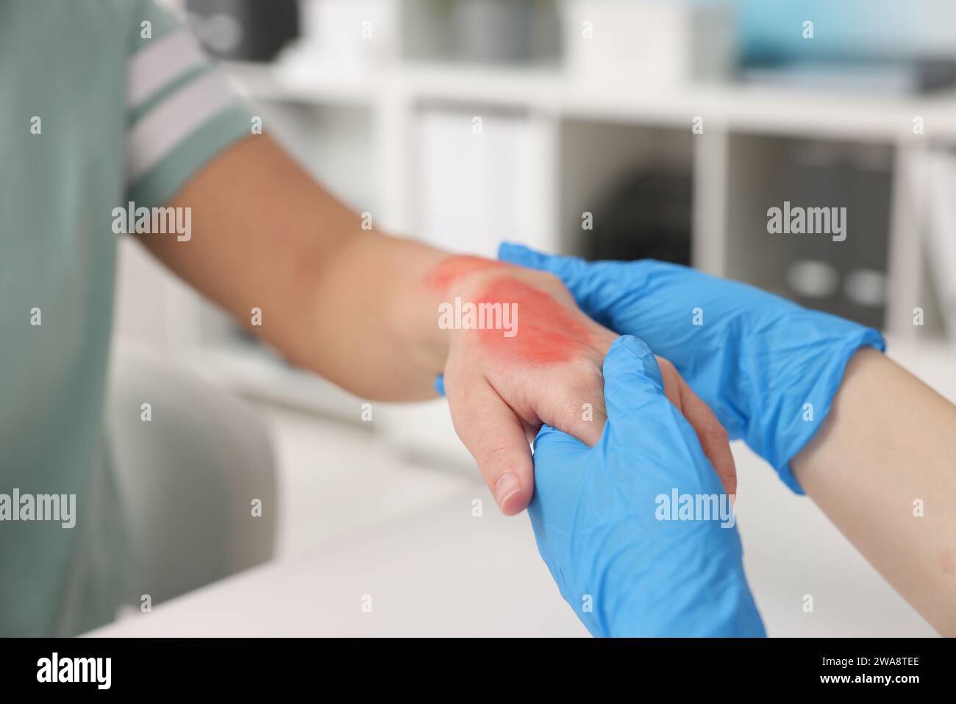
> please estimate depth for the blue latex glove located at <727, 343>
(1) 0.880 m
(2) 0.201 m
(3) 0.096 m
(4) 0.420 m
(1)
